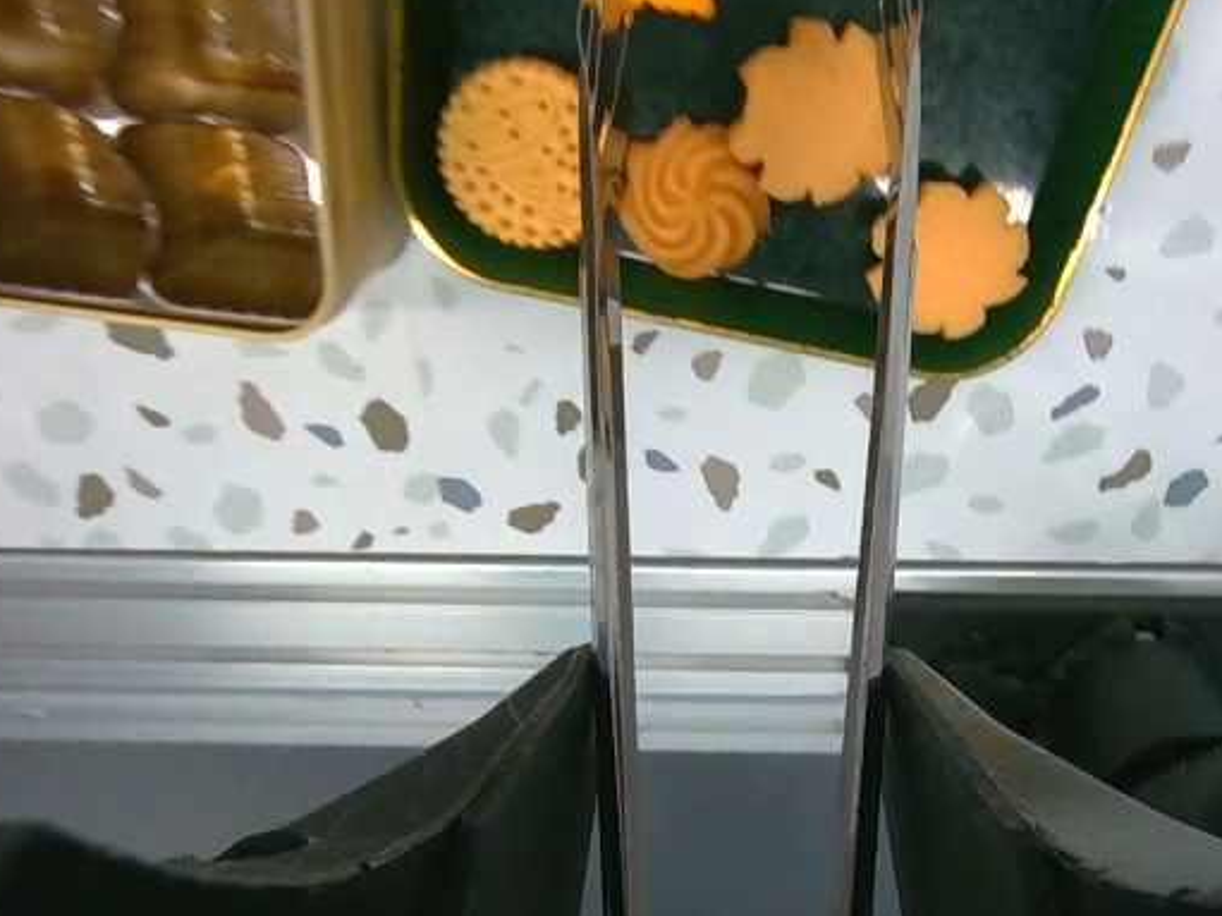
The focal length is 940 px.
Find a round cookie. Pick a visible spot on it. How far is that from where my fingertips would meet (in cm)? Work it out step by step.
Where the fingertips would meet: pixel (739, 673), depth ≈ 14.9 cm
Round cookie: pixel (508, 137), depth ≈ 24.2 cm
Forward = object depth − fingertip depth = 24.2 − 14.9 = 9.3 cm
Right of the fingertips ≈ -6.1 cm
Down from the fingertips ≈ -12.7 cm
Distance = √(forward² + right² + down²) = √(9.3² + (-6.1)² + (-12.7)²) = 16.9 cm
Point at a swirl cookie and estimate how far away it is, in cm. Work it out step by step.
Position in the image: (694, 209)
Opposite edges: (651, 141), (729, 267)
Span in pixels = √((729 − 651)² + (267 − 141)²) = 148 px
Actual span ≈ 3.8 cm
Depth = focal length × actual span / span in pixels = 940 × 3.8 / 148 = 24.1 cm
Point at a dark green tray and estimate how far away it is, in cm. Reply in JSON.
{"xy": [1041, 60], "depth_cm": 24.4}
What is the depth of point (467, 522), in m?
0.327
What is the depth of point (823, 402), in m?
0.301
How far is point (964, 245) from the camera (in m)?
0.254
